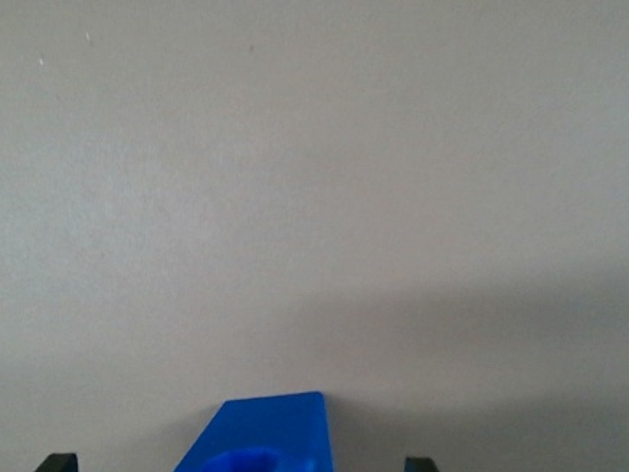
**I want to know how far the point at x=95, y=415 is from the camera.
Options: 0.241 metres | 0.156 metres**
0.241 metres

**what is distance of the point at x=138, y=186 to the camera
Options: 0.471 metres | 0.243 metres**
0.243 metres

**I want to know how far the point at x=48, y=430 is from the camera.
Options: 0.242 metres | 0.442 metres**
0.242 metres

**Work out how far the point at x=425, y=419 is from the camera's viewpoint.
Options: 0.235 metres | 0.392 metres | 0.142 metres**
0.235 metres

